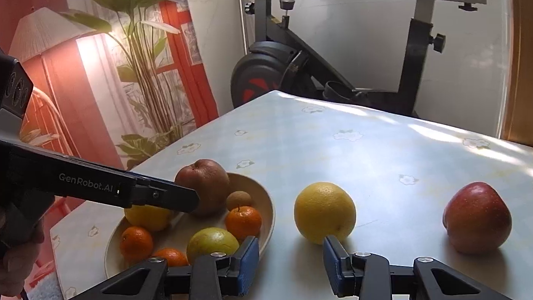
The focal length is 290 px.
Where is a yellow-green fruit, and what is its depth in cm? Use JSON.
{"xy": [324, 210], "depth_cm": 23.5}
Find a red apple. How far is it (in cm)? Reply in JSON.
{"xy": [476, 218], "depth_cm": 18.9}
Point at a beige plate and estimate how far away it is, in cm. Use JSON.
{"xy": [184, 225], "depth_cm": 31.0}
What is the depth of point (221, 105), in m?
1.308
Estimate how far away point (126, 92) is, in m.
0.692
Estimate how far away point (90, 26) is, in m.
0.537
